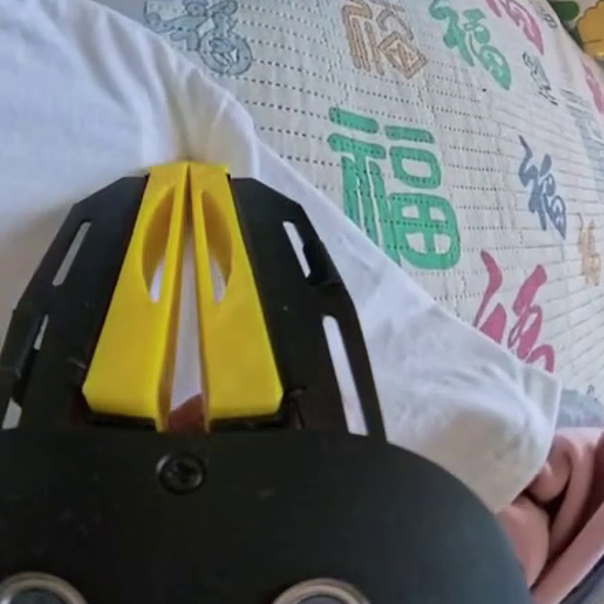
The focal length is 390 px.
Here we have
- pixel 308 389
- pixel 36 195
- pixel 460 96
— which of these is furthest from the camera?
pixel 460 96

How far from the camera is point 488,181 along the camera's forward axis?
319 mm

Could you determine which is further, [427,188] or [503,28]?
[503,28]

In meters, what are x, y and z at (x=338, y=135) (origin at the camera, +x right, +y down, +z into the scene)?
(0.028, -0.108, 0.244)

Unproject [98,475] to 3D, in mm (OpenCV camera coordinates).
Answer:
(-26, 27, 49)

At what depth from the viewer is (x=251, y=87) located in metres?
0.215

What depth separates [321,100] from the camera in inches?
9.50

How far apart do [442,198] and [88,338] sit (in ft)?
0.912

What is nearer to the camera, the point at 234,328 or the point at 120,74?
the point at 234,328

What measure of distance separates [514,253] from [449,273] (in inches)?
3.57

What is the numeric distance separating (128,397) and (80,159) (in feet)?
0.462

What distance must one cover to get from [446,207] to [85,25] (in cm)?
27.8

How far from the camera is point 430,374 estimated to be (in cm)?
25.1

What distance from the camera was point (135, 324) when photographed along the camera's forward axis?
7.1 cm

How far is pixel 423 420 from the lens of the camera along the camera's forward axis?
24.3 centimetres

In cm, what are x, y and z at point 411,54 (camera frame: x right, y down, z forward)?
(11.0, -20.6, 29.6)

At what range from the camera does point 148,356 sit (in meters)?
0.068

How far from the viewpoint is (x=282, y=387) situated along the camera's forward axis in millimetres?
70

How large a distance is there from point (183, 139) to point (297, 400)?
15.3 cm

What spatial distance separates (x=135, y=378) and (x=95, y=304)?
1.9 centimetres

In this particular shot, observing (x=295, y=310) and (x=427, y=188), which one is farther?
(x=427, y=188)

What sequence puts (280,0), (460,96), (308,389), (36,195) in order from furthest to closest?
(460,96) → (280,0) → (36,195) → (308,389)

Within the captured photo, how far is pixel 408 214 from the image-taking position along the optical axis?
0.267 metres
